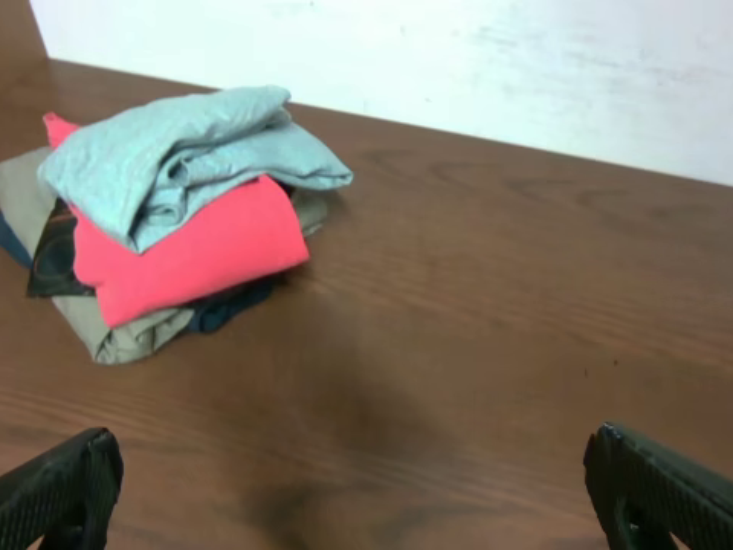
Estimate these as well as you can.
Q1. Quick one: depth of the spot at [442, 281] in centimetres?
A1. ~54.1 cm

Q2. Quick one: depth of the spot at [411, 205] in centimetres?
A2. ~61.6 cm

Q3. Quick one: depth of the spot at [162, 118] in centimetres?
A3. ~39.2 cm

Q4. Quick one: depth of the spot at [565, 339] in centimetres?
A4. ~51.1 cm

Q5. Quick one: depth of the spot at [576, 188] in centimetres?
A5. ~68.4 cm

Q6. Quick one: depth of the spot at [568, 338] in centimetres?
A6. ~51.3 cm

Q7. Is the spot at [242, 191] out past 30 cm from the camera?
A7. Yes

